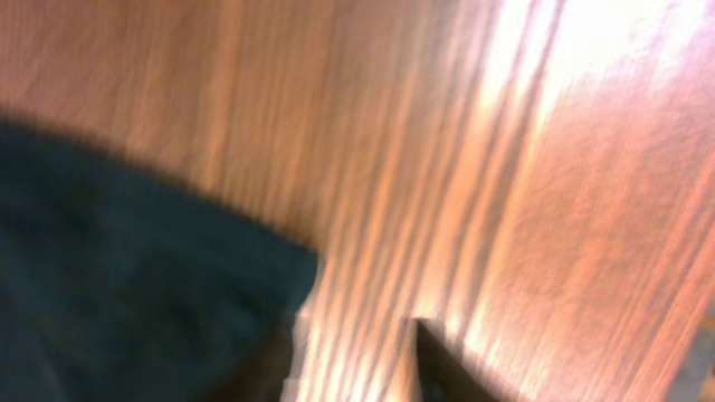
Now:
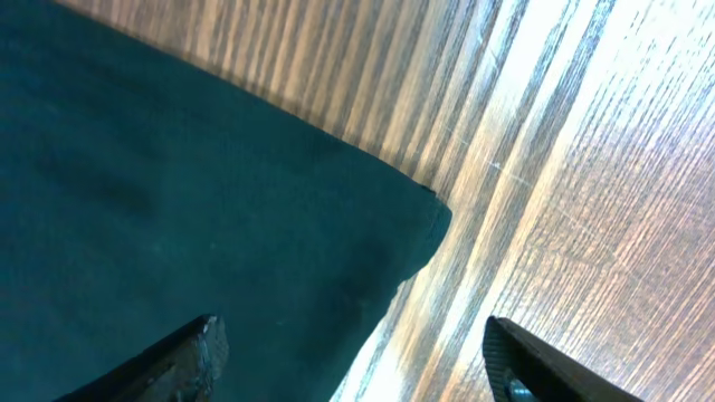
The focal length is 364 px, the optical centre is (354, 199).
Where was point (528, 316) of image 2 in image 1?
[503, 346]
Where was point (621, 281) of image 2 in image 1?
[572, 308]
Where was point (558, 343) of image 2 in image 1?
[530, 364]
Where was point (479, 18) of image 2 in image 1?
[435, 122]
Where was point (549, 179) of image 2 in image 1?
[505, 236]
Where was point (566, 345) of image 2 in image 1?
[537, 365]
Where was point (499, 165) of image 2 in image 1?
[464, 231]
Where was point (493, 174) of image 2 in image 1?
[460, 238]
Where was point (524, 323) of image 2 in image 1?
[500, 352]
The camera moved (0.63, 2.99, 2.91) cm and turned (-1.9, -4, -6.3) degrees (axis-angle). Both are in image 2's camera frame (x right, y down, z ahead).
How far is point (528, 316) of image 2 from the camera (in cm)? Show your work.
Same point in image 1: (503, 346)
Lens distortion: small
Corrected for the turn = (503, 346) rotated by (1.9, 4, 6.3) degrees = (514, 353)
Shift in y = 353 - 316 = 37 px
Pixels from centre = 353 - 199 = 154 px
Depth = (focal length * move down - pixels from centre * move ahead) / shift = (364 * 2.99 - 154 * 2.91) / 37 = (1088.36 - 448.14) / 37 = 640.22 / 37 = 17.3 cm
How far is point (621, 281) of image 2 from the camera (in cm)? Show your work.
Same point in image 1: (572, 308)
Lens distortion: small
Corrected for the turn = (572, 308) rotated by (1.9, 4, 6.3) degrees = (592, 325)
Shift in y = 325 - 281 = 44 px
Pixels from centre = 325 - 199 = 126 px
Depth = (focal length * move down - pixels from centre * move ahead) / shift = (364 * 2.99 - 126 * 2.91) / 44 = (1088.36 - 366.66) / 44 = 721.7 / 44 = 16.4 cm
